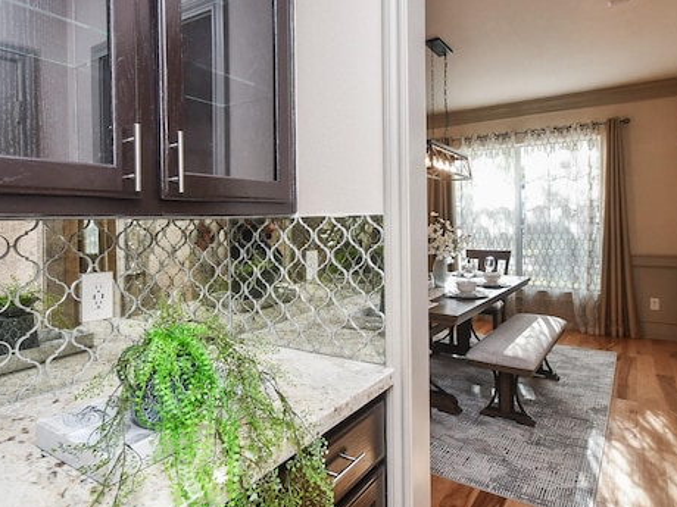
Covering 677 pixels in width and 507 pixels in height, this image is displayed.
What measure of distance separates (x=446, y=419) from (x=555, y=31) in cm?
297

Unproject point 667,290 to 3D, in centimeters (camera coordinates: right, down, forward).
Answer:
(347, 38, 506)

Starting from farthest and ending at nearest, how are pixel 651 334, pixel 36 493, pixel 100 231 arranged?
1. pixel 651 334
2. pixel 100 231
3. pixel 36 493

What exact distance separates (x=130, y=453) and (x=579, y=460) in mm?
2531

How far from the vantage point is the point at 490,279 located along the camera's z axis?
13.3ft

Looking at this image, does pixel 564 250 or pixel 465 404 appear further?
pixel 564 250

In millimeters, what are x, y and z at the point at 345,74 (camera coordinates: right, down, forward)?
(18, -521, 1340)

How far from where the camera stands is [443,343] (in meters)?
4.45

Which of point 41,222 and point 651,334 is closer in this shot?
point 41,222

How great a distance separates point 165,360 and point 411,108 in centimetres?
93

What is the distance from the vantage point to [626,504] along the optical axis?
2.20 meters

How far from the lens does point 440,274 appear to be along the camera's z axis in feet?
12.9

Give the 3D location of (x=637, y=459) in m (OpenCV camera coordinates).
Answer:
(1.61, 1.11, 2.60)

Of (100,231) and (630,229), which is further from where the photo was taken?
(630,229)

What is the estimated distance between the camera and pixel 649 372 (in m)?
4.02

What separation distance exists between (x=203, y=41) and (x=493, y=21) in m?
2.95

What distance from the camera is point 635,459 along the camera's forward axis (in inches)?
102

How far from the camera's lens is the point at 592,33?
3626 mm

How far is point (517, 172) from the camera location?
5.67 m

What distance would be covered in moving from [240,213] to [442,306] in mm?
2278

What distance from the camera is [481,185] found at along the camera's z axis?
5857 mm

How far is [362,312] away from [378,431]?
1.09ft

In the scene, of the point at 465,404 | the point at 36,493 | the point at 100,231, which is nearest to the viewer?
the point at 36,493
